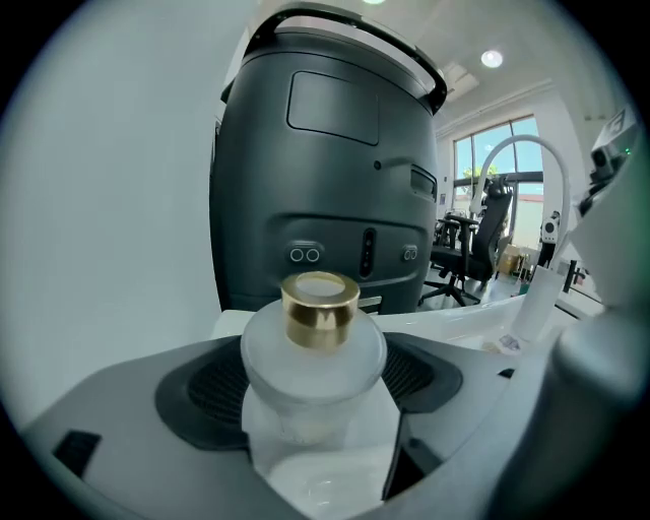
| front-most of the spot at (441, 214), the spot at (260, 141) | spot at (260, 141) |
| the spot at (268, 122) observed depth (m) | 0.17 |
| the spot at (325, 209) distance from viewpoint (m) | 0.22 |
| the spot at (428, 150) depth value (m) | 0.26 |
| distance from the spot at (219, 183) to the spot at (441, 214) (m) | 6.86 |
| the spot at (219, 183) observed depth (m) | 0.18 |
| range to the spot at (355, 165) (m) | 0.21 |
